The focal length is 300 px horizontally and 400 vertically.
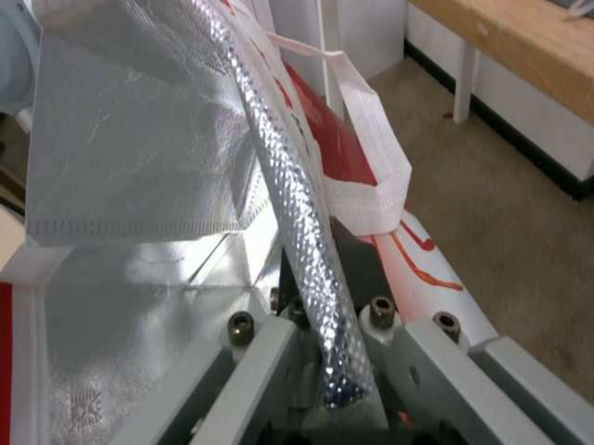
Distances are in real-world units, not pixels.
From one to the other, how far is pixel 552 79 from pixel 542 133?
38.02 inches

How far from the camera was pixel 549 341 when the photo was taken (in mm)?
721

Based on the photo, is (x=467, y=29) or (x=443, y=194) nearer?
(x=467, y=29)

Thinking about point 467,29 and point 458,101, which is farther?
point 458,101

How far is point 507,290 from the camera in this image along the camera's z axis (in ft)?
2.647

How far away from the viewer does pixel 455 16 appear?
0.797ft

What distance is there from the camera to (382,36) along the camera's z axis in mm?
1355

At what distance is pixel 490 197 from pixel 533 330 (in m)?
0.344

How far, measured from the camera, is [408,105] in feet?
4.185

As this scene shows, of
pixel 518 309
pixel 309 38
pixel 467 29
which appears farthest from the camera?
pixel 309 38

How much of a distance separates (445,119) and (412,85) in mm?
233

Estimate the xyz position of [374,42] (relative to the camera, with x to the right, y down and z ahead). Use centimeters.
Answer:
(35.6, -63.0, 135.9)

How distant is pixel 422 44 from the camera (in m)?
1.330

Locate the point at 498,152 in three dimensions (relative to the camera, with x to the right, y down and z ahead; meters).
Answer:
(0.707, -0.192, 1.032)

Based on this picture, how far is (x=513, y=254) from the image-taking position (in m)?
0.848

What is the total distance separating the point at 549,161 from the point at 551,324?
410mm

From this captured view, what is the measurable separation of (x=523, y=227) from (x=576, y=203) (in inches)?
6.39

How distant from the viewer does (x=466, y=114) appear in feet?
3.741

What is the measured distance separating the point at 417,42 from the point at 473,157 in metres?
0.546

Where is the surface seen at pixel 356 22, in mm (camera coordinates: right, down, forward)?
(259, -658, 1280)

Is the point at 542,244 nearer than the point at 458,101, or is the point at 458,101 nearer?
the point at 542,244

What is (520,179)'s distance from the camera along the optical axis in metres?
0.957

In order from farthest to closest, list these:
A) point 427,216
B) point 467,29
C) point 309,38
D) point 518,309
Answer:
point 309,38 → point 427,216 → point 518,309 → point 467,29
